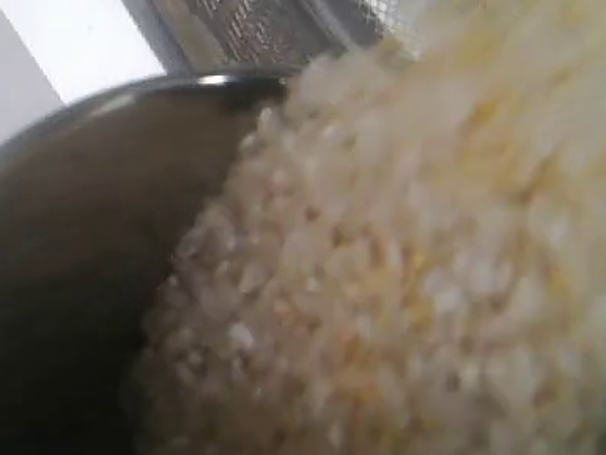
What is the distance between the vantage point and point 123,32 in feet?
1.116

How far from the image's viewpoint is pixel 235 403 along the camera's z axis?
90 mm

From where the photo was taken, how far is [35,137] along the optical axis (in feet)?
0.308

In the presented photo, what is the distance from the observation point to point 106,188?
0.104 meters

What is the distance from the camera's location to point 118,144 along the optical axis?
10.2 centimetres

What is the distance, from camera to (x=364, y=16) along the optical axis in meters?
0.180

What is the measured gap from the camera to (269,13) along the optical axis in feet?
0.565
